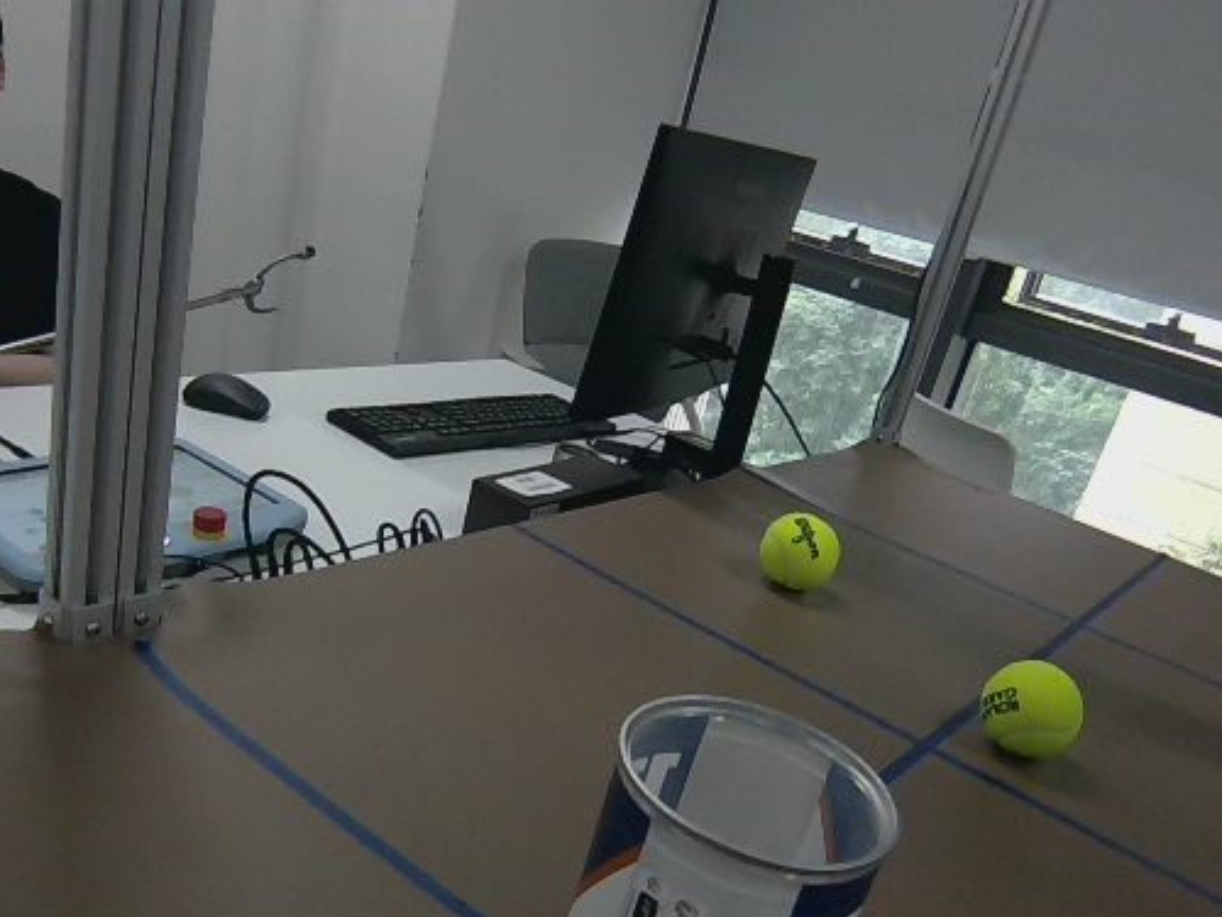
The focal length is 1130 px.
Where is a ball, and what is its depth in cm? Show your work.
Position in the image: (1030, 703)
Edges: (981, 709), (1083, 709)
Apparent size = 1083 − 981 = 102 px
Real size ≈ 6.9 cm
Distance from the camera = focal length × real size ÷ apparent size = 1130 × 6.9 ÷ 102 = 76.4 cm
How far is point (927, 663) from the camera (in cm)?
93.2
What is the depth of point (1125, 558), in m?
1.329
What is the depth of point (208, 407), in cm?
141.8
